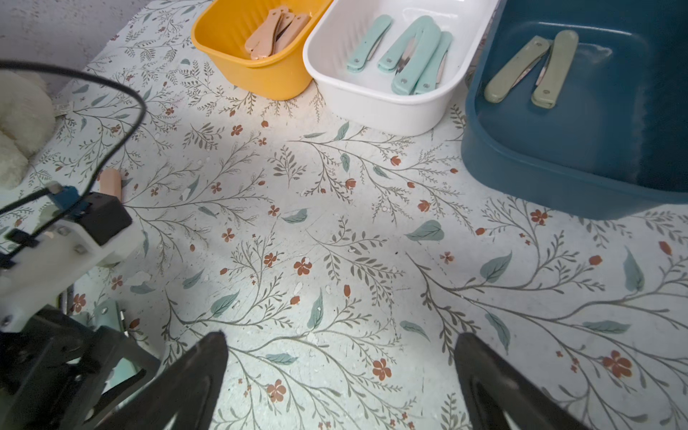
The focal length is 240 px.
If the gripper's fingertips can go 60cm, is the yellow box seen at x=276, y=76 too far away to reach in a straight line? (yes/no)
no
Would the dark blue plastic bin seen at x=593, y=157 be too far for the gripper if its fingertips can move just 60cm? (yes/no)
no
